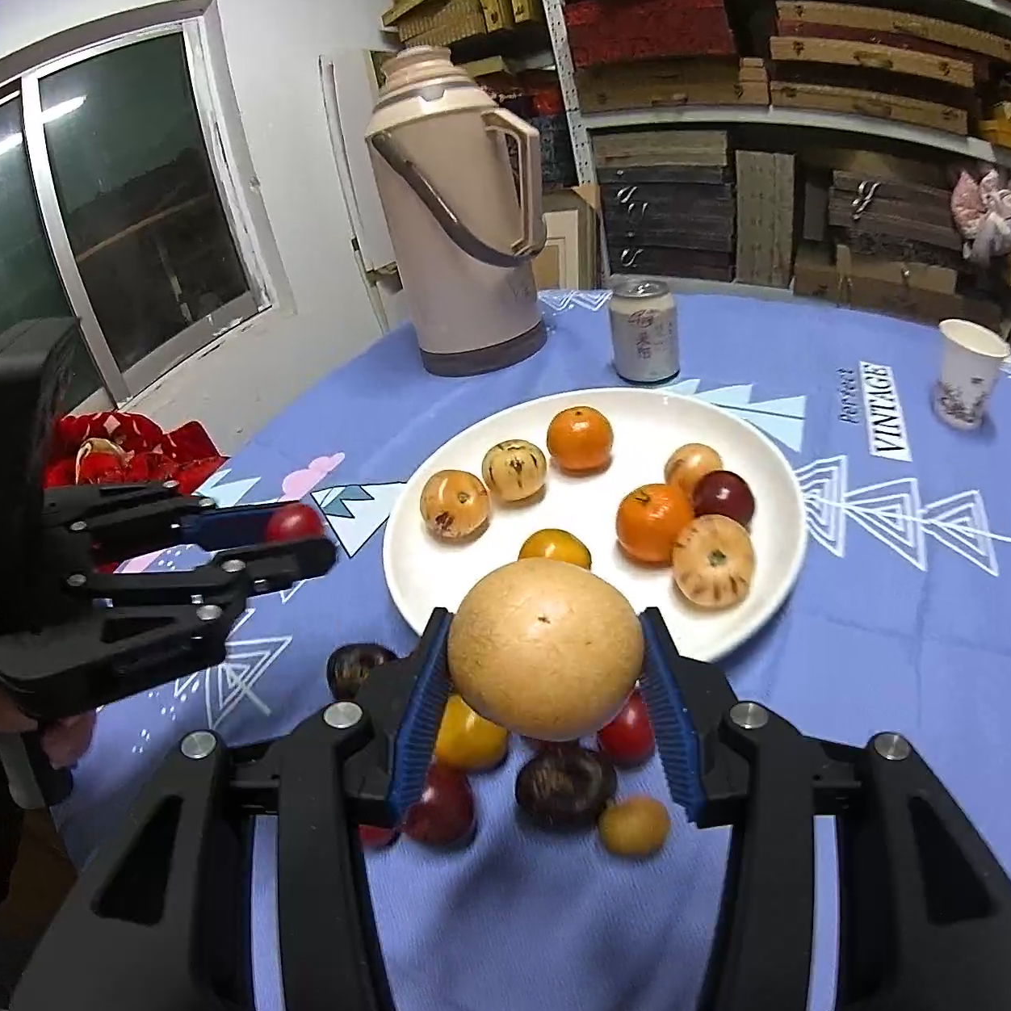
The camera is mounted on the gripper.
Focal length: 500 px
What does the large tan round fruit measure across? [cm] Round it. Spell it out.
four centimetres
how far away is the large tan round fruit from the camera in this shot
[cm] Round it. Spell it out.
ten centimetres
